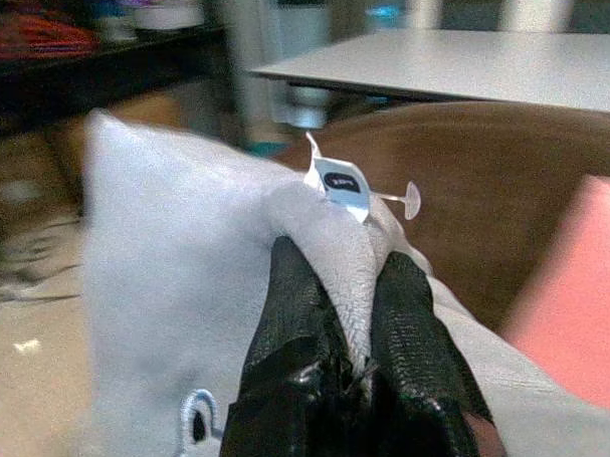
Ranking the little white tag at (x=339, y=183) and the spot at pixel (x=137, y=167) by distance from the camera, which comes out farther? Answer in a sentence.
For the little white tag at (x=339, y=183) versus the spot at pixel (x=137, y=167), the deeper object is the spot at pixel (x=137, y=167).
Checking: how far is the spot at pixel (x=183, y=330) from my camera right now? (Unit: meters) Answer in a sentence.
Measured from the camera, the spot at pixel (x=183, y=330) is 0.116m away.
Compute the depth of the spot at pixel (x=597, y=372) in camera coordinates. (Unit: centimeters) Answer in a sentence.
The depth of the spot at pixel (x=597, y=372) is 32.9cm.
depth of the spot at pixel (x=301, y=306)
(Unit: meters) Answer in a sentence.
Measured from the camera, the spot at pixel (x=301, y=306) is 0.064m away.
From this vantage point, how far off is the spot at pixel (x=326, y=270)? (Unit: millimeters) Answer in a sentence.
The spot at pixel (x=326, y=270) has a depth from the camera of 69mm.
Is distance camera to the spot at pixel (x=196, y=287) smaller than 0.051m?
No.
